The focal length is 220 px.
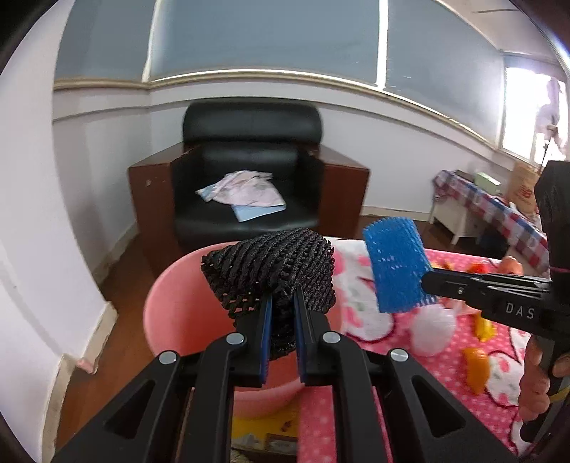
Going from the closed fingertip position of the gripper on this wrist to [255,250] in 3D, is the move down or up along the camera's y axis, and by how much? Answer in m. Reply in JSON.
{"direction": "up", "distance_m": 0.030}

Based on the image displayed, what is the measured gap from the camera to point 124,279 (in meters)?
0.886

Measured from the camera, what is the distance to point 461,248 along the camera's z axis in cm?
142.4

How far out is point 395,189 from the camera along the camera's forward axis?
1.605m

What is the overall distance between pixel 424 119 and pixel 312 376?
1.866 meters

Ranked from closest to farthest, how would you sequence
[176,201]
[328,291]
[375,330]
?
[328,291]
[375,330]
[176,201]

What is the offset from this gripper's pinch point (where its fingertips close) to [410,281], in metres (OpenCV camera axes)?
(0.106, -0.002, 0.030)

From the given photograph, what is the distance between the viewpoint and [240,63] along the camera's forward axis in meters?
1.017

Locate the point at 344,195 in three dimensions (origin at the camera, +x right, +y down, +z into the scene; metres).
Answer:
(0.227, -0.173, 0.786)

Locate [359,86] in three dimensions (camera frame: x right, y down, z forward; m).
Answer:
(0.492, -1.007, 1.103)

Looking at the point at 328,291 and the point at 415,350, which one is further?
the point at 415,350

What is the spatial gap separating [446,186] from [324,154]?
1.345 metres

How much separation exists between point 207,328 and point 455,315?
38.8 centimetres

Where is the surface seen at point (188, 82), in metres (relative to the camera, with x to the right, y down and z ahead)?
(-0.601, -1.005, 1.021)

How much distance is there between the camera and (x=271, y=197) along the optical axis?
0.862 m

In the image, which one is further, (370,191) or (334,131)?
(370,191)

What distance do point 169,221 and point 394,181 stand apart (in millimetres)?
1610

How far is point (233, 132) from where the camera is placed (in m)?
1.093

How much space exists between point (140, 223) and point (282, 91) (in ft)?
3.600

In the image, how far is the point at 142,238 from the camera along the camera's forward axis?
2.582 ft

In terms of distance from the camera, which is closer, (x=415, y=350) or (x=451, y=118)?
(x=415, y=350)

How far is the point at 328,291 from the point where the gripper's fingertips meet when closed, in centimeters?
3.6

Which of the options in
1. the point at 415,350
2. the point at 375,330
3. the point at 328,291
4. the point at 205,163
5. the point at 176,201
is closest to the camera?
the point at 328,291

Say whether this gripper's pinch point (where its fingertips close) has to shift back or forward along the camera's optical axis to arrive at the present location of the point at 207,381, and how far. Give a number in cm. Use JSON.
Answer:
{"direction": "back", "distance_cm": 7.7}

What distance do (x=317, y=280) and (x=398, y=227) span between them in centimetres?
10.2

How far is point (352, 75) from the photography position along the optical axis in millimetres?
1096

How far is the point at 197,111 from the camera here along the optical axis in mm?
1027
